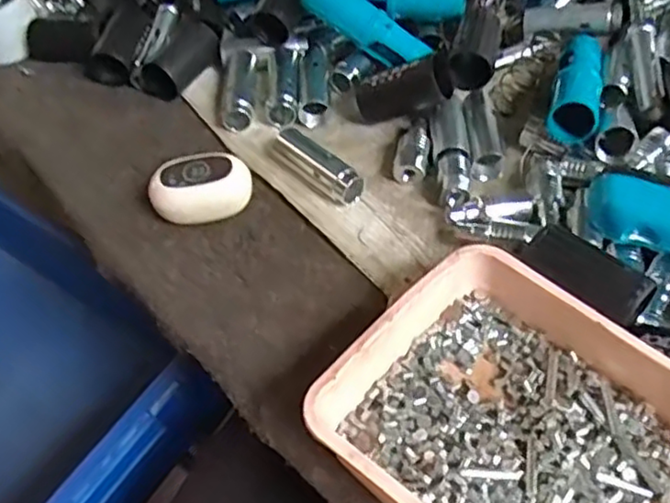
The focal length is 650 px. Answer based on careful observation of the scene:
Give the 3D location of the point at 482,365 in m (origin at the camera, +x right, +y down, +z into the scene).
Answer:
(0.080, 0.062, 0.353)

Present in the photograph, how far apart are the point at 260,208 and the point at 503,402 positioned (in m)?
0.20

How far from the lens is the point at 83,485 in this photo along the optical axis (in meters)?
0.49

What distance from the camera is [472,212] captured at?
415 millimetres

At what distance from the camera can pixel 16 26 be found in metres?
0.58

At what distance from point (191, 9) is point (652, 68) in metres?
0.38

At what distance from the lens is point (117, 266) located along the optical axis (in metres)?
0.43

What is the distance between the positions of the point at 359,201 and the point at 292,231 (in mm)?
51

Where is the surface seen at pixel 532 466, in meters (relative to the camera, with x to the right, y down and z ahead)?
(0.092, 0.101, 0.306)

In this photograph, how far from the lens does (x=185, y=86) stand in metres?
0.53

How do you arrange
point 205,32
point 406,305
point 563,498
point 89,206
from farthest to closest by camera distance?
point 205,32 > point 89,206 > point 406,305 > point 563,498

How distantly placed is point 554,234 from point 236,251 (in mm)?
197

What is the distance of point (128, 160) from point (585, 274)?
328 millimetres

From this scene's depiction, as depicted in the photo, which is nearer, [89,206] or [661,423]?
[661,423]

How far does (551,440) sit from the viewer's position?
0.31 m

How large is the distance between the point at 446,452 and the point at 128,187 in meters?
0.29

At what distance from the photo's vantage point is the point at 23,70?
58.1 cm

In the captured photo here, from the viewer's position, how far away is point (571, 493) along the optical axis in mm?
297

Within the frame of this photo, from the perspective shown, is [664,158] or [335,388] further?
[664,158]

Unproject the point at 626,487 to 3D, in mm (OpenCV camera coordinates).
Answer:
(136, 110, 304)

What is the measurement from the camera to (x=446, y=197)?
42.8 cm

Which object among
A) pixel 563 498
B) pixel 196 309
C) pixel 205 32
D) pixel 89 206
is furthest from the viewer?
pixel 205 32

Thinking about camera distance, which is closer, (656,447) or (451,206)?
(656,447)
